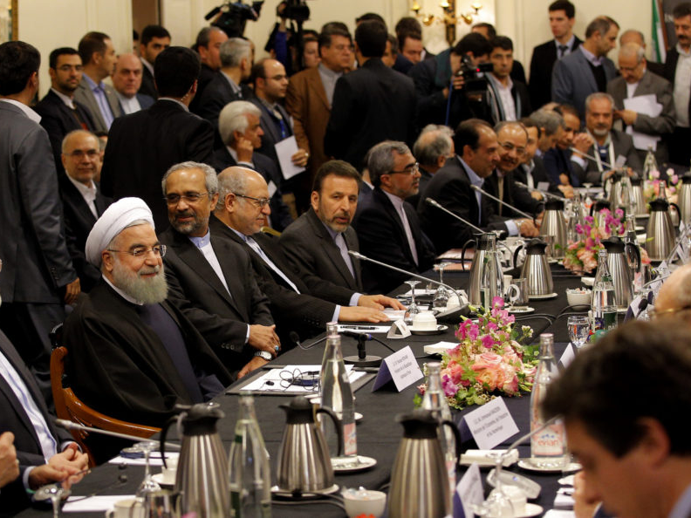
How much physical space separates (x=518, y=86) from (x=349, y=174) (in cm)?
486

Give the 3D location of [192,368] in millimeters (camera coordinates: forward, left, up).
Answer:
(4024, 545, -390)

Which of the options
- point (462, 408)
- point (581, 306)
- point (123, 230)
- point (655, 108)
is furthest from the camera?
point (655, 108)

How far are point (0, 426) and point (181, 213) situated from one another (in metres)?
1.70

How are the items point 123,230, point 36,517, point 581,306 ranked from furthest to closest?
point 581,306 → point 123,230 → point 36,517

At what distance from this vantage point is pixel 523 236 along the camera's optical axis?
6779 mm

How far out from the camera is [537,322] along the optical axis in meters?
4.39

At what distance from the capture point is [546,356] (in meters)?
2.73

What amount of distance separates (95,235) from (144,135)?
203 cm

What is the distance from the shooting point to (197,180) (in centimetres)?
451

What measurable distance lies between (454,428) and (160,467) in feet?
2.72

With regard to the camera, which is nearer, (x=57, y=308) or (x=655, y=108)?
(x=57, y=308)

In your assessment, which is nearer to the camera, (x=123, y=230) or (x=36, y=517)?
(x=36, y=517)

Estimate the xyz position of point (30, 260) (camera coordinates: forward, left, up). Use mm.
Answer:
(5222, 1462, -6)

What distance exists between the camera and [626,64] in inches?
403

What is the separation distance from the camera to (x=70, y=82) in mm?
6642

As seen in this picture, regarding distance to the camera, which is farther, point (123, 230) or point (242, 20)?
point (242, 20)

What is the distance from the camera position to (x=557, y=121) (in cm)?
913

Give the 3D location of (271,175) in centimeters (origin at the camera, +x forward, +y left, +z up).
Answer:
(701, 46, 52)

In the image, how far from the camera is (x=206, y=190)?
178 inches

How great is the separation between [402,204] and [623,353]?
4789 millimetres

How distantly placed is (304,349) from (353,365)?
521mm

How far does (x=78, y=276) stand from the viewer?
19.1ft
